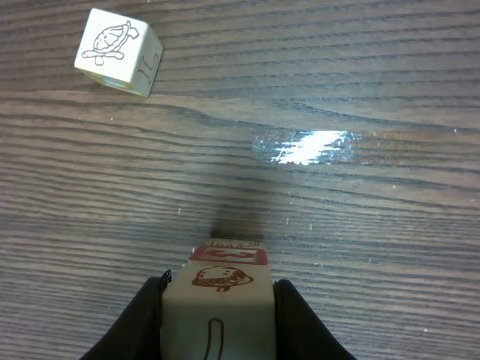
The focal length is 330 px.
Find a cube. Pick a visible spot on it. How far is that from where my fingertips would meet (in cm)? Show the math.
Where the fingertips would meet: pixel (229, 298), depth ≈ 9.5 cm
Cube: pixel (120, 49), depth ≈ 15.5 cm
Forward = object depth - fingertip depth = 15.5 - 9.5 = 6.0 cm
Right of the fingertips ≈ -5.2 cm
Down from the fingertips ≈ -9.7 cm
Total distance = √(forward² + right² + down²) = √(6.0² + (-5.2)² + (-9.7)²) = 12.5 cm
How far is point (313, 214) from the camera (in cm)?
17.6
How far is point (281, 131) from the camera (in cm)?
17.8
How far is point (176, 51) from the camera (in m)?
0.18
